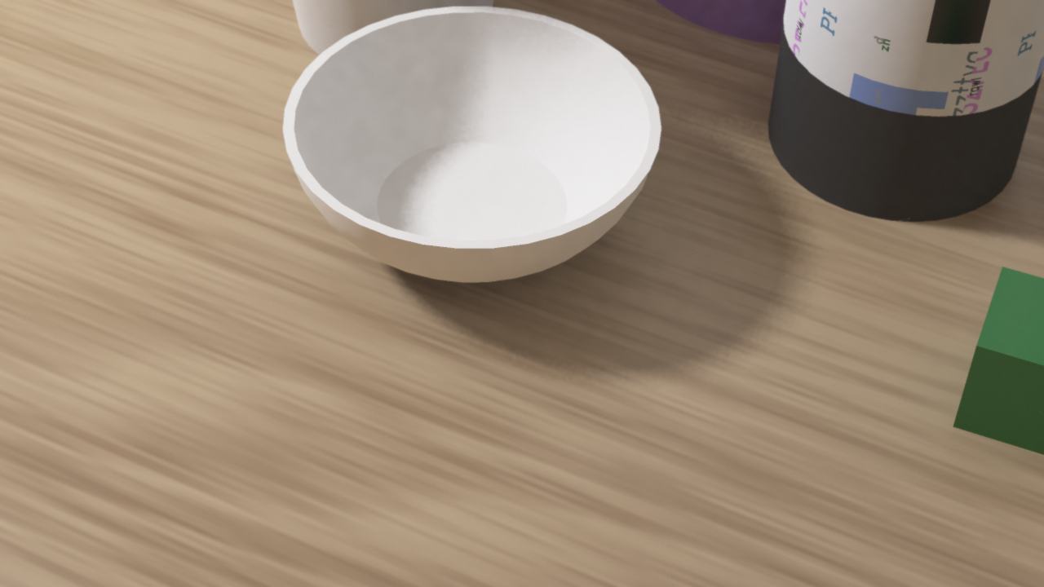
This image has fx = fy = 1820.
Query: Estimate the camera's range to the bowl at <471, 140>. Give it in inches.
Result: 21.5 inches.
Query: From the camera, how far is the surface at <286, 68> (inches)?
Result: 22.7 inches.
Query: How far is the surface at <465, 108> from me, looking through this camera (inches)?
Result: 21.6 inches.
